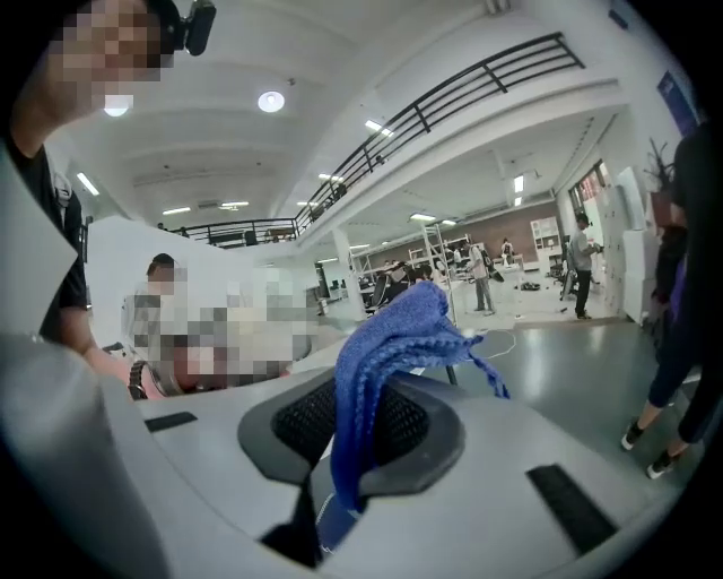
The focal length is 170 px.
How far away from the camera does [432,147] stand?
1.90 m

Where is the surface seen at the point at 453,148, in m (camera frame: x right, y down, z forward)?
(1.216, -1.805, 1.719)

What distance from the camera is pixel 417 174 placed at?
2.22 meters

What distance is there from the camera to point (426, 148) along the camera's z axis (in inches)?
75.81

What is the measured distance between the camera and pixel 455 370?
4.874ft

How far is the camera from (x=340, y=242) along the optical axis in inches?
161.22

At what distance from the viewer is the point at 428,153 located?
1979 millimetres

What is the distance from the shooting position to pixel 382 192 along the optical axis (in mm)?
2785

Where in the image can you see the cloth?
(401,334)

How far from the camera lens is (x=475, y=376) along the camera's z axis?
4.309ft
